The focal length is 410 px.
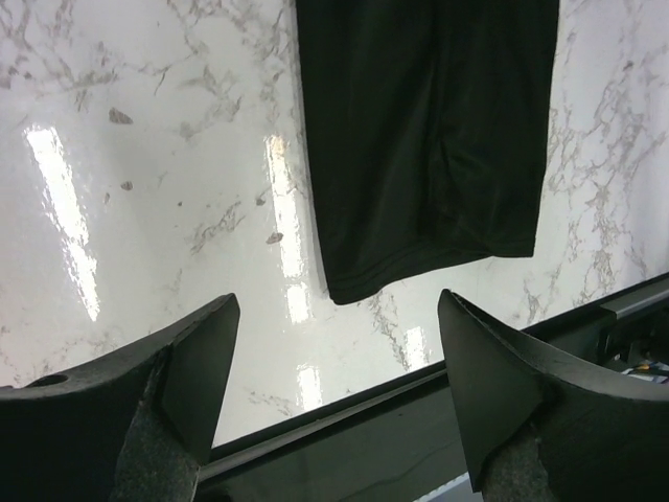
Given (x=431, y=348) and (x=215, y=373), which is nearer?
(x=215, y=373)

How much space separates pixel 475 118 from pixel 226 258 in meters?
0.191

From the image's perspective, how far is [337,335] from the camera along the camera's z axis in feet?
0.974

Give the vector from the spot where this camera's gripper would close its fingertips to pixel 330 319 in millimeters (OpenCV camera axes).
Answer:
(-5, 29, 141)

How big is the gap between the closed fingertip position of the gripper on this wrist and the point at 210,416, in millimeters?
56

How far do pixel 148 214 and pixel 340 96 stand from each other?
0.415ft

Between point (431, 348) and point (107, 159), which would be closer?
point (107, 159)

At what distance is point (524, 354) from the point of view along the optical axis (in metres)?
0.089

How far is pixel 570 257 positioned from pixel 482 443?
1.131 feet

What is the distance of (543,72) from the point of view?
0.964 ft

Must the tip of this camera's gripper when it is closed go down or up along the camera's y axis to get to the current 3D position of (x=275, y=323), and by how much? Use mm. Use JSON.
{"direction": "down", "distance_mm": 29}

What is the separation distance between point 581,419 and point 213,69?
21.9 cm

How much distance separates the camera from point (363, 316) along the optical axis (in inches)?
11.90

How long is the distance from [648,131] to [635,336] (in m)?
0.233

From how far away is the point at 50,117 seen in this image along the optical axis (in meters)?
0.188

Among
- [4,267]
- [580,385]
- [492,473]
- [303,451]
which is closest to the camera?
[580,385]

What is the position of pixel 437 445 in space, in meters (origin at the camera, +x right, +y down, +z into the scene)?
(0.091, 0.180, 0.381)

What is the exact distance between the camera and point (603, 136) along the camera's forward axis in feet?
1.184

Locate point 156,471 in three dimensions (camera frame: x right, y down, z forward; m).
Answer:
(-0.038, 0.045, 0.084)

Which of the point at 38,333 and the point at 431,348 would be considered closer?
the point at 38,333

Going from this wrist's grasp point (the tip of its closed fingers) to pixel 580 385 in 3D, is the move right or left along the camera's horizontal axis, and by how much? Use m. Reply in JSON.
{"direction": "right", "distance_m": 0.042}

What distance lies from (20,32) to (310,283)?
7.60 inches

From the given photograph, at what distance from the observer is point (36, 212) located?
0.645ft

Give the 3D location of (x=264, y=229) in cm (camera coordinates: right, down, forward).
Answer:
(-4.6, -1.4, 25.0)

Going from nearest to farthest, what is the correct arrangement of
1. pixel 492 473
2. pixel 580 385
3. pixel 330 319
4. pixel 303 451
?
pixel 580 385 < pixel 492 473 < pixel 330 319 < pixel 303 451

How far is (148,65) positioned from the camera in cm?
19.9

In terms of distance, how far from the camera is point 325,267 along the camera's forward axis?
26.7 centimetres
